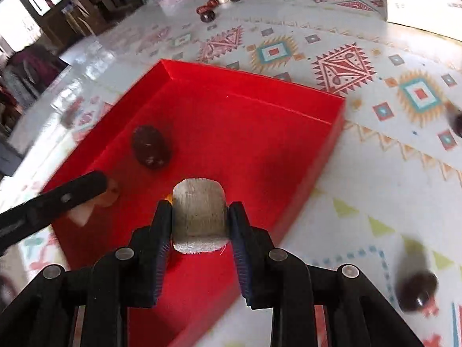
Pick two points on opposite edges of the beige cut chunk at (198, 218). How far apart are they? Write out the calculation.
Actual size ≈ 3.8 cm
Edge pixels: (195, 178), (201, 253)
Size in pixels = sqrt((201 - 195)^2 + (253 - 178)^2) = 75 px
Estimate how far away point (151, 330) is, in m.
0.14
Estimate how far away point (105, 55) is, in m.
0.54
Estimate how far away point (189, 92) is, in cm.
28.9
